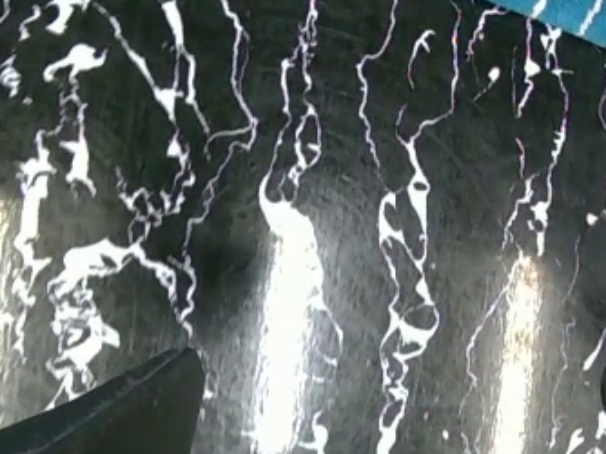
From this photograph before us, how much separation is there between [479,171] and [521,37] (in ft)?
0.224

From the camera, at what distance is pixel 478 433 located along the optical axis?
1.113 feet

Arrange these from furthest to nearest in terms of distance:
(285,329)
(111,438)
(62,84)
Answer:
(285,329), (62,84), (111,438)

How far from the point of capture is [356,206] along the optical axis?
0.321 metres

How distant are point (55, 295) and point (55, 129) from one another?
0.211 feet

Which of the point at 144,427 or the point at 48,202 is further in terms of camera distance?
the point at 48,202

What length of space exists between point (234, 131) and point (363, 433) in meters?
0.148

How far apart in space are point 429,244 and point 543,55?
0.110 m

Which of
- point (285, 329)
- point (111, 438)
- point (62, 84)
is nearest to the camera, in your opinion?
point (111, 438)

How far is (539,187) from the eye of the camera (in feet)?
1.122

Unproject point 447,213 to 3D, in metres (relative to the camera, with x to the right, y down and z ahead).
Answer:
(0.069, -0.006, 0.331)

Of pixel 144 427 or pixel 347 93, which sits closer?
pixel 144 427

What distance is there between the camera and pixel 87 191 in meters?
0.296

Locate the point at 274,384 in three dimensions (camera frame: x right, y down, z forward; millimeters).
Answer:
(-12, 70, 316)

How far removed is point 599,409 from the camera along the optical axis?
1.166 ft

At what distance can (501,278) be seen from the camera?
0.339m

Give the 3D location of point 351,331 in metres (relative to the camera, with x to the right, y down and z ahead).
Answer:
(0.022, 0.048, 0.323)

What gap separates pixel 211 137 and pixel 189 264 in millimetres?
54

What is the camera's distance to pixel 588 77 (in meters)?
0.346

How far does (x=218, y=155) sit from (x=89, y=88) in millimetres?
55

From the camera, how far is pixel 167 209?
0.303 metres

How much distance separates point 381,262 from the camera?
1.066 feet

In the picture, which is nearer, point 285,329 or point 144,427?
point 144,427
